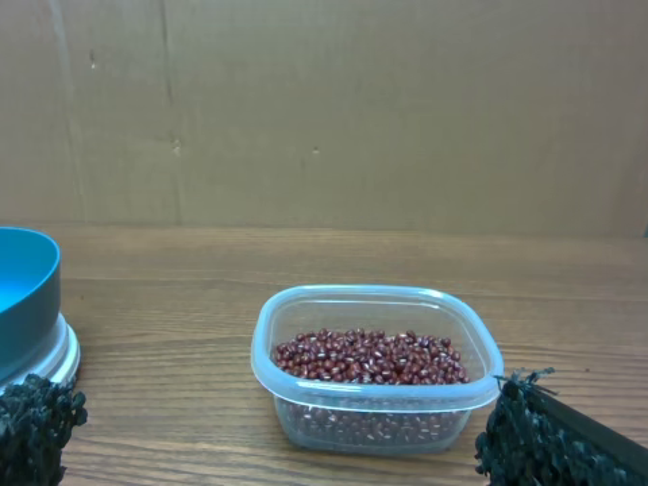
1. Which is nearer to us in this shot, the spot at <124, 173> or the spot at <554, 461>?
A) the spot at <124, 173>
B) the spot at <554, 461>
B
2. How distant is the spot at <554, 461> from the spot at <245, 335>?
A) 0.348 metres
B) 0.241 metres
A
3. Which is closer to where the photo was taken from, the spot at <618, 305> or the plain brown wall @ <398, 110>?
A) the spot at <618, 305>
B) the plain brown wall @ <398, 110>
A
